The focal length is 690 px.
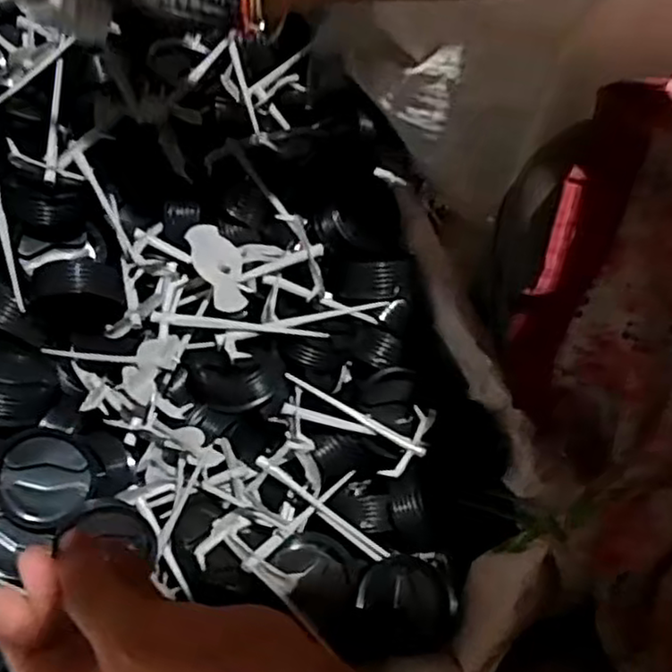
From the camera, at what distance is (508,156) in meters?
0.565

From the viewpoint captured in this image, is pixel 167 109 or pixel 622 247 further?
pixel 167 109

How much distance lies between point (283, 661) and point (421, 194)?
446 mm

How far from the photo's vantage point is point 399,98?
0.554 m

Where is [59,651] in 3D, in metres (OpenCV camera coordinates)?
(-0.113, 0.129, 0.262)

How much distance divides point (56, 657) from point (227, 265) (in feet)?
1.026

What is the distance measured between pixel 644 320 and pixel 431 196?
268 mm

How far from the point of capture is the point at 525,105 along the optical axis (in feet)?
1.743

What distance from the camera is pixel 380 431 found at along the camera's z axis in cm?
53.0

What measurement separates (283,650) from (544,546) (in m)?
0.280

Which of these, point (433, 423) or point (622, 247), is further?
point (433, 423)

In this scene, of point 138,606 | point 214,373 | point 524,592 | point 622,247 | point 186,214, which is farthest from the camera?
point 186,214

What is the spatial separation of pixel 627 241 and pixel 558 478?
0.221m

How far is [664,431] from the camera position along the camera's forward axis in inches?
16.16

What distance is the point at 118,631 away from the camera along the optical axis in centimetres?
22.7

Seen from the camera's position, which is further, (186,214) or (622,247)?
(186,214)

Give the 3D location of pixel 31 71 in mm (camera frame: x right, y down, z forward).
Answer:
(-243, -204, 580)

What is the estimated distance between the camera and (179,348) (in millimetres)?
511

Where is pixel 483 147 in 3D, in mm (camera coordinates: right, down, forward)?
(111, -138, 564)

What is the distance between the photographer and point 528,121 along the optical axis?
0.538m

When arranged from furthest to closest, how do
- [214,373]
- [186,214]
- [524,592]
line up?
[186,214] → [214,373] → [524,592]

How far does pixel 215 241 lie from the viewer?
0.519m

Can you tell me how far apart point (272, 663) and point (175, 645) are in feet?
0.121
